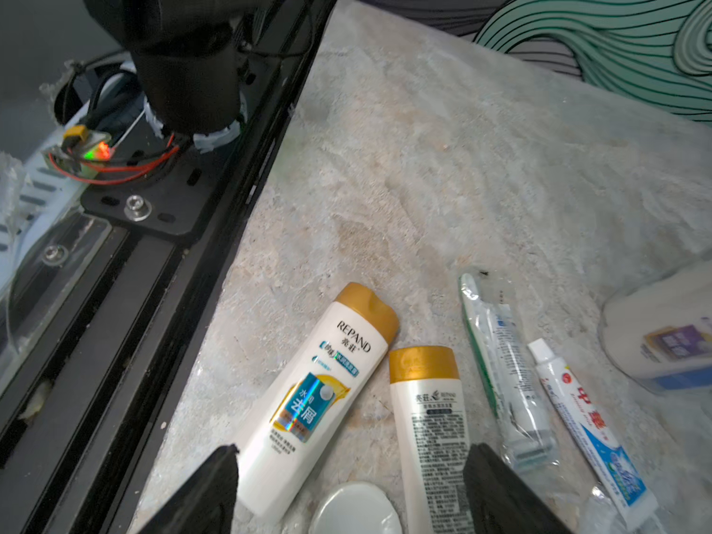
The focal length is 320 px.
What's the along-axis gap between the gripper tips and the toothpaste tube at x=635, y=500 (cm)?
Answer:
It's 5.5 cm.
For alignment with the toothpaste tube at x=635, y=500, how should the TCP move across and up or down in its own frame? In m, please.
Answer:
The gripper should go 0.172 m to the right and 0.107 m down.
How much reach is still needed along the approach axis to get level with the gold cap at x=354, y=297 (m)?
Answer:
That'd be 0.114 m.
